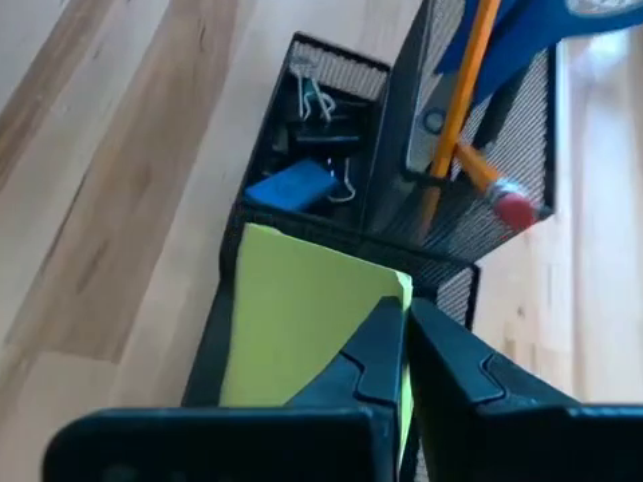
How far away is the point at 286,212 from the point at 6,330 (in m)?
0.121

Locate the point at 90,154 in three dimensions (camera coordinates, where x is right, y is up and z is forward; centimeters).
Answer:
(-10.7, 4.0, 21.4)

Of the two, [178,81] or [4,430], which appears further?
[178,81]

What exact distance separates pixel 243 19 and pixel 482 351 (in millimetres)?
247

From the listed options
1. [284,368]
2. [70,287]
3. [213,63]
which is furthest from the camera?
[213,63]

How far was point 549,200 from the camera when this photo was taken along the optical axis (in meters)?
0.133

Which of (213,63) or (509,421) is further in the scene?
(213,63)

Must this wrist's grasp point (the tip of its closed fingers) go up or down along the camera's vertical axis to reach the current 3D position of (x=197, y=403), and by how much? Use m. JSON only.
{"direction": "down", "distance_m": 0.049}

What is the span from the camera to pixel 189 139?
0.742 ft

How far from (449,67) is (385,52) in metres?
0.118

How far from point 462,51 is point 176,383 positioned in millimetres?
177

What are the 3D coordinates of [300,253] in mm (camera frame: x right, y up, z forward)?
(-5, -3, 110)

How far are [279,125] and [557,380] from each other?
0.660ft

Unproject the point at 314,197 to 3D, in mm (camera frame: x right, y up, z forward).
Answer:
(-3, 21, 211)

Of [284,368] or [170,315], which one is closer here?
[284,368]

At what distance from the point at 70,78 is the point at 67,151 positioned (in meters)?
0.041

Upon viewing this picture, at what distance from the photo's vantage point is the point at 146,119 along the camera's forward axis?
226 millimetres

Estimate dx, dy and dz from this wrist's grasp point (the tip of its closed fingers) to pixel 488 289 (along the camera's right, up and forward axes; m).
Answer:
(0.069, -0.008, 0.122)

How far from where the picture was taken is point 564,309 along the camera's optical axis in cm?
23.5

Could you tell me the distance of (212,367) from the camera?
19.2 centimetres

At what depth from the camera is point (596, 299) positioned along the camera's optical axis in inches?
9.50

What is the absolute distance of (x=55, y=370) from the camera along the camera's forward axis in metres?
0.183

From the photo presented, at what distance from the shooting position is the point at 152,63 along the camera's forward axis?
0.237 m

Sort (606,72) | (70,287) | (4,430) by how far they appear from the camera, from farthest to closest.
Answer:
1. (606,72)
2. (70,287)
3. (4,430)

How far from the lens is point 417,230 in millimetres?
173

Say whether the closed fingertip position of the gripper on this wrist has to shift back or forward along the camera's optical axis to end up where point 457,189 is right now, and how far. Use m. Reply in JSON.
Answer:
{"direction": "forward", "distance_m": 0.042}

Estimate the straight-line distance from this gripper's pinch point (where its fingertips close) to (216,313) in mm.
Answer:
116
